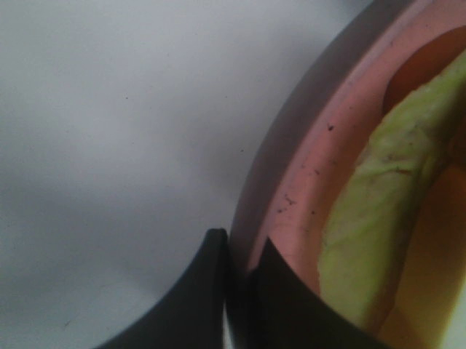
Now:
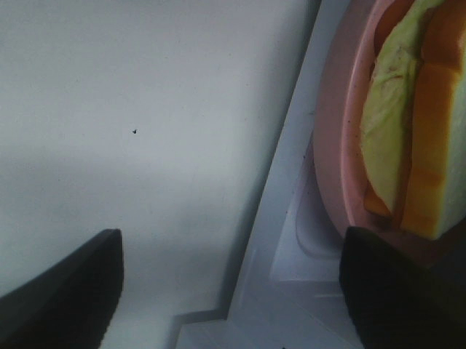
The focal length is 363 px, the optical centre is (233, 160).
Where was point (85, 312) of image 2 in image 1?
on the gripper
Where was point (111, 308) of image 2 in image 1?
on the gripper
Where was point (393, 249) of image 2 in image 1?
on the gripper
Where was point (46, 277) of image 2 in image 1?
on the gripper
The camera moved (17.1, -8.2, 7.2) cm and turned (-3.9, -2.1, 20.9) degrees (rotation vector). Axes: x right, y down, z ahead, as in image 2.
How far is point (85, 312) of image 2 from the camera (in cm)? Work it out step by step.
Same point in image 1: it moves with the camera, so can't triangulate
Depth by eye ≈ 9.1 cm
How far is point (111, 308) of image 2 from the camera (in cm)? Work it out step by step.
Same point in image 1: it moves with the camera, so can't triangulate
Depth by eye ≈ 10.8 cm
